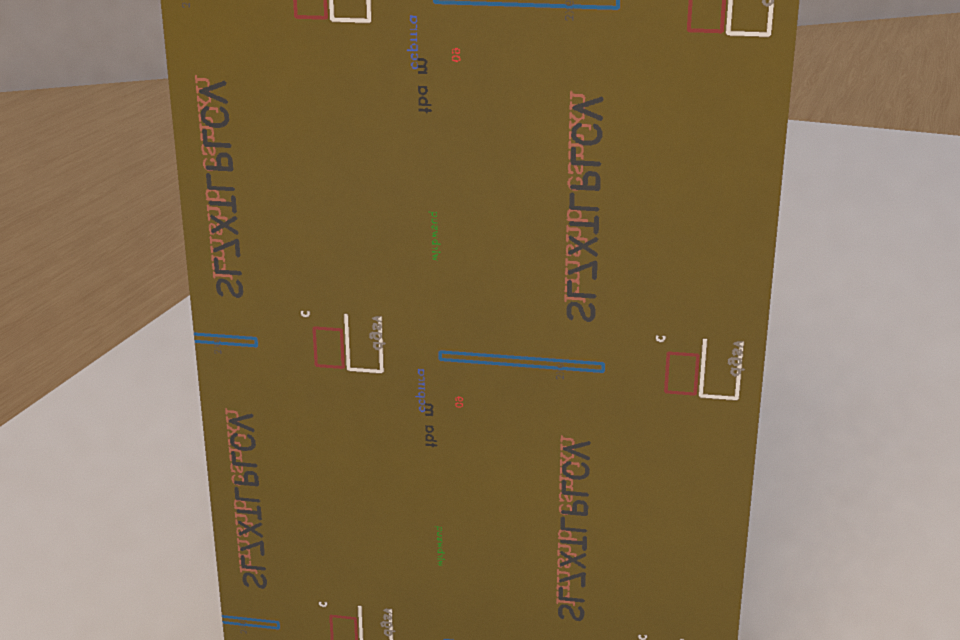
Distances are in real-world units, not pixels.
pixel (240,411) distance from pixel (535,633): 6.7 centimeters
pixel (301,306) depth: 22.3 centimeters
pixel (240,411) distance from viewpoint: 23.3 centimeters
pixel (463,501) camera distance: 23.3 centimeters
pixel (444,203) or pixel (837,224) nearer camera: pixel (444,203)
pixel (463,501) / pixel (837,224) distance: 35.8 centimeters
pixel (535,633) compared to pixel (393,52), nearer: pixel (393,52)
